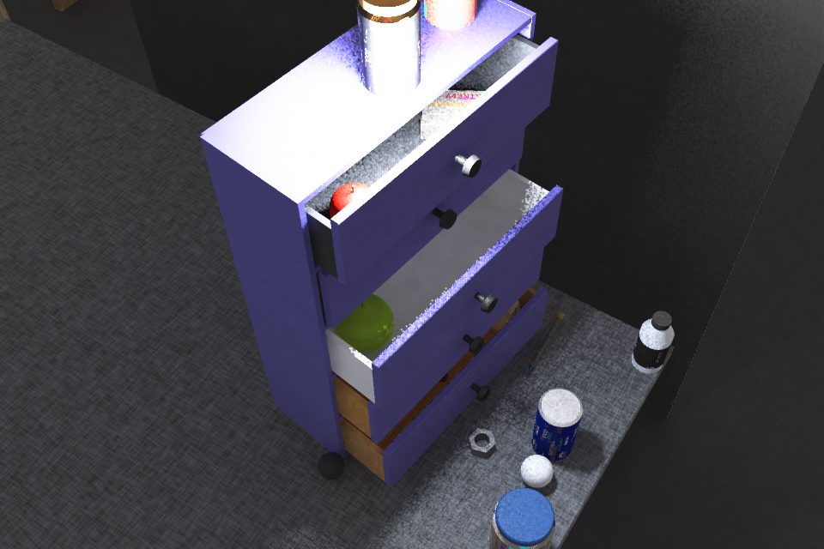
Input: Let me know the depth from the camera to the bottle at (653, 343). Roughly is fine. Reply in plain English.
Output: Along the camera's viewing axis, the bottle at (653, 343) is 1.4 m out.
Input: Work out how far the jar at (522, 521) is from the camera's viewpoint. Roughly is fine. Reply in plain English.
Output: From the viewpoint of this photo, the jar at (522, 521) is 1.2 m away.
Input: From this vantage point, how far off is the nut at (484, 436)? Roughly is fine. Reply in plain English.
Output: From the lens, the nut at (484, 436) is about 1.4 m away.
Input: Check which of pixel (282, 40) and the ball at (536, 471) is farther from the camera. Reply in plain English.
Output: Between pixel (282, 40) and the ball at (536, 471), the one lying at greater depth is pixel (282, 40).
